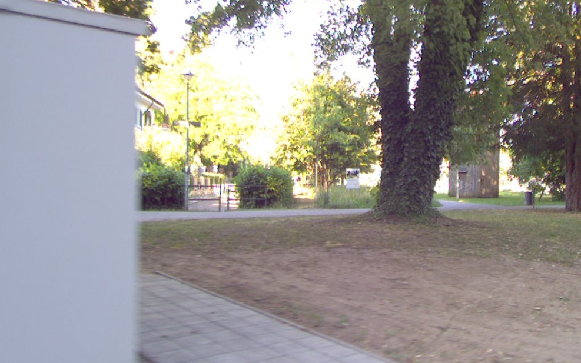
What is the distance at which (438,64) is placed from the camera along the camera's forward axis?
12.6 m

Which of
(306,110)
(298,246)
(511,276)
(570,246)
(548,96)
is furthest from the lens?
(306,110)

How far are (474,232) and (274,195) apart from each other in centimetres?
1454

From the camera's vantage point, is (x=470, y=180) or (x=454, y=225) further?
(x=470, y=180)

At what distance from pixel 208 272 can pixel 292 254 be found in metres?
1.78

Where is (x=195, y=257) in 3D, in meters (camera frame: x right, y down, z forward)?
(-1.50, 1.15, 9.26)

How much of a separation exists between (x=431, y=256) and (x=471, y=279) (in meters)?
1.60

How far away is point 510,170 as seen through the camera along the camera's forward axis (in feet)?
142

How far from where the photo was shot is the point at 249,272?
8140 millimetres

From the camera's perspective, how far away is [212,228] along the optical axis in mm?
13360

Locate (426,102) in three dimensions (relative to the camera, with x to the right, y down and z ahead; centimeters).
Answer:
(304, -170, 1293)

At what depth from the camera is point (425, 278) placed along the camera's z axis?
7.93 m

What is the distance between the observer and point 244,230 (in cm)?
1230

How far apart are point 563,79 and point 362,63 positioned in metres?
13.7

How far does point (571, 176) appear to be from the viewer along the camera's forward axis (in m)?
23.7

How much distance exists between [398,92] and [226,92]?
5701 cm

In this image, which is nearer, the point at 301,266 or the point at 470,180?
the point at 301,266

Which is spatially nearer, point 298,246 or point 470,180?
point 298,246

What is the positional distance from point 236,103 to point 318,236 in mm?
59991

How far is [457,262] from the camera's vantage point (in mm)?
8958

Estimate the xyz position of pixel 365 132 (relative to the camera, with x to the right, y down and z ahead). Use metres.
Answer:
(1.95, -1.22, 15.01)

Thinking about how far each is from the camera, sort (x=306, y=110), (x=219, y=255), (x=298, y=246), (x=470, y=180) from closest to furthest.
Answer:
(x=219, y=255)
(x=298, y=246)
(x=306, y=110)
(x=470, y=180)

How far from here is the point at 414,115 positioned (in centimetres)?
1322
